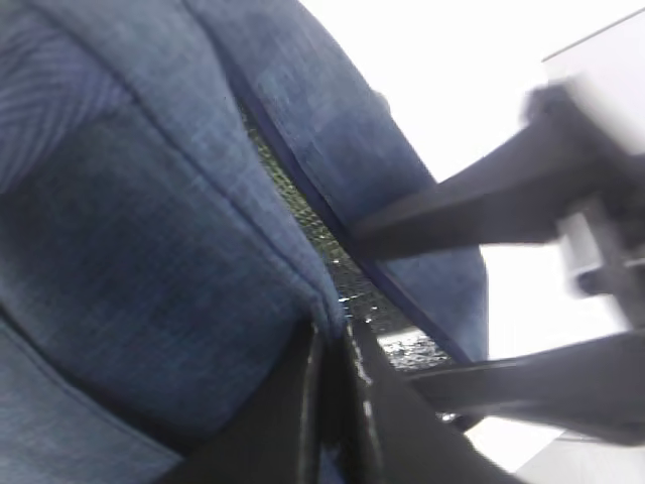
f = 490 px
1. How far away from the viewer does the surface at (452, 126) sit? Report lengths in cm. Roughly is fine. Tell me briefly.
The surface at (452, 126) lies at roughly 53 centimeters from the camera.
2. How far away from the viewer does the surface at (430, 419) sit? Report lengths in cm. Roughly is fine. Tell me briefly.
The surface at (430, 419) lies at roughly 8 centimeters from the camera.
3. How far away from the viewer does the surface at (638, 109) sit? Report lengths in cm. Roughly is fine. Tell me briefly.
The surface at (638, 109) lies at roughly 79 centimeters from the camera.
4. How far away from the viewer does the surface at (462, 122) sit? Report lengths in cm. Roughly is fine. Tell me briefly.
The surface at (462, 122) lies at roughly 54 centimeters from the camera.
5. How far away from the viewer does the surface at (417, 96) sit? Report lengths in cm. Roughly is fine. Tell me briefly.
The surface at (417, 96) lies at roughly 50 centimeters from the camera.
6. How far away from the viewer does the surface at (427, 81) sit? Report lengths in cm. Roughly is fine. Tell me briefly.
The surface at (427, 81) lies at roughly 51 centimeters from the camera.
